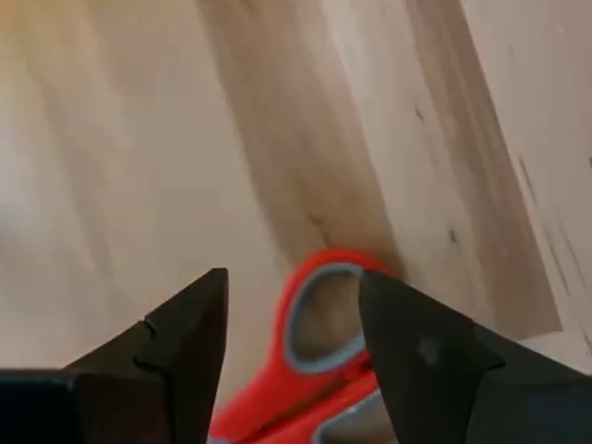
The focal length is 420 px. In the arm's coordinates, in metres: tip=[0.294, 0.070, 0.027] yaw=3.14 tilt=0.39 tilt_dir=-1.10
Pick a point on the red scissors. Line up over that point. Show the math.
Red scissors: pixel (302, 393)
Where the gripper would land: (313, 268)
Gap right in the picture ≈ -0.005 m
Gap up in the picture ≈ -0.046 m
Picture right, in the arm's axes = (cos(yaw), sin(yaw)) = (cos(3.14), sin(3.14)) = (-1.000, 0.002)
Picture up, in the arm's axes = (-sin(yaw), cos(yaw)) = (-0.002, -1.000)
Move = gap right × picture right + gap up × picture up = -0.005 × (-1.000, 0.002) + (-0.046) × (-0.002, -1.000) = (0.005, 0.046) m
Goal = tip + move = (0.294, 0.070) + (0.005, 0.046) = (0.299, 0.116) m
Distance to move = √(0.005² + 0.046²) = 0.046 m
Lined up before the move (within 0.02 m)? 0.046 ≥ 0.02, so no
